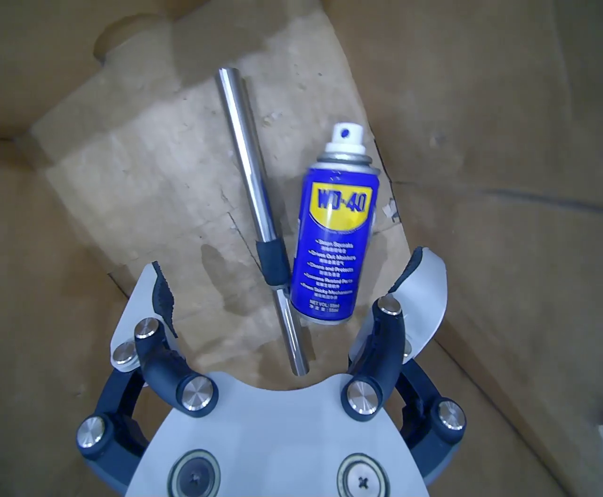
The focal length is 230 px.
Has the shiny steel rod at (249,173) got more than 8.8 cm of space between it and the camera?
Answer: Yes
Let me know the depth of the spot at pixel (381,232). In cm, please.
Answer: Approx. 17.0 cm
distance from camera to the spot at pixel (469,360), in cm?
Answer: Approx. 14.2 cm
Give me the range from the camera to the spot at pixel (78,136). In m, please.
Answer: Approx. 0.144 m
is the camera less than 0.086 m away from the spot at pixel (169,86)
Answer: No
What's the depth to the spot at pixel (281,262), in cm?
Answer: Approx. 16.1 cm
